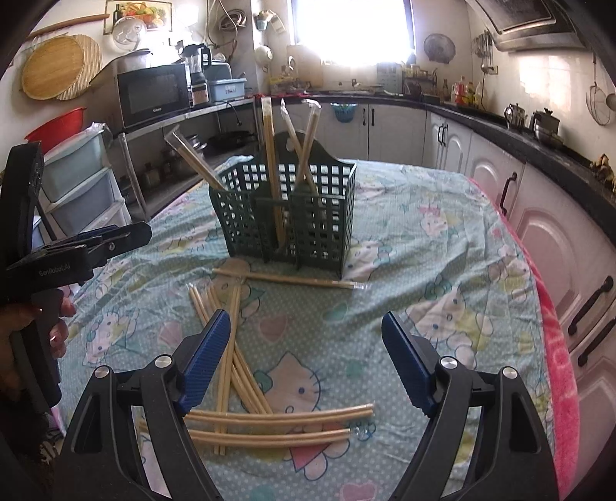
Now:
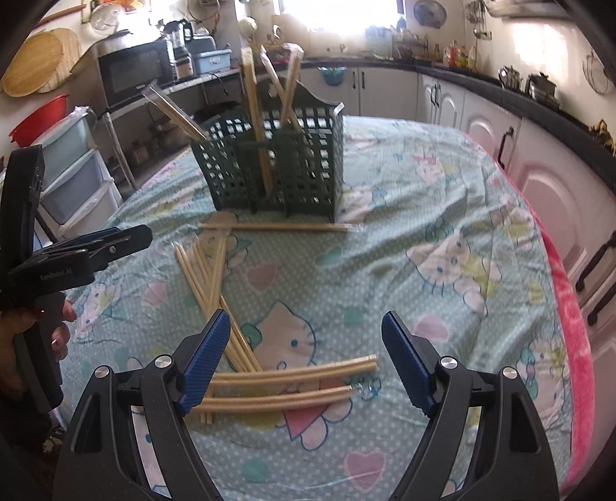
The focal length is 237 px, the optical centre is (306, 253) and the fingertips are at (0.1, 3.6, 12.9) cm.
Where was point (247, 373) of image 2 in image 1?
[259, 414]
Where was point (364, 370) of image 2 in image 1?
[361, 416]
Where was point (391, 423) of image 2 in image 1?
[382, 460]
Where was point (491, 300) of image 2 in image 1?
[480, 353]
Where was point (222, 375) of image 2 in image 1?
[235, 415]
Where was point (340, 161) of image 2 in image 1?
[350, 220]
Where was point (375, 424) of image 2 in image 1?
[369, 461]
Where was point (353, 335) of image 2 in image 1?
[353, 385]
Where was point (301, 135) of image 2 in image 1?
[316, 197]
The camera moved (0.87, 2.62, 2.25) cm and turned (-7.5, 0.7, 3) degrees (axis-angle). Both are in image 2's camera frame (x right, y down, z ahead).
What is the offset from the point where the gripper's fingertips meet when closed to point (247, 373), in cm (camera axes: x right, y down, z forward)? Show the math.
Same point in image 1: (259, 414)
Lens distortion: noticeable, but triangulation still works here
With the camera's turn undone = (259, 414) rotated by (7.5, -0.7, -3) degrees = (267, 375)
Disparity in x = 267 - 247 = 20 px
Pixels from centre = 267 - 306 = -39 px
Depth = (focal length * move right - pixels from centre * move ahead) / disparity = (237 * 0.87 - (-39) * 2.25) / 20 = (206.19 - (-87.75)) / 20 = 293.94 / 20 = 14.7 cm
Right of the camera ≈ -4.1 cm
Down from the camera ≈ 8.4 cm
From the fingertips = (right, down, depth) - fingertips = (-4.1, 8.4, 14.7) - (0.1, 3.6, 12.9) = (-4.2, 4.8, 1.8) cm
Between the fingers? no
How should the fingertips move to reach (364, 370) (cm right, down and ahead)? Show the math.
Same point in image 1: (361, 416)
Lens distortion: too large to triangulate
Estimated depth ≈ 15.4 cm
Right of the camera ≈ 4.2 cm
Down from the camera ≈ 8.6 cm
From the fingertips = (right, down, depth) - fingertips = (4.2, 8.6, 15.4) - (0.1, 3.6, 12.9) = (4.1, 5.0, 2.5) cm
Between the fingers? no
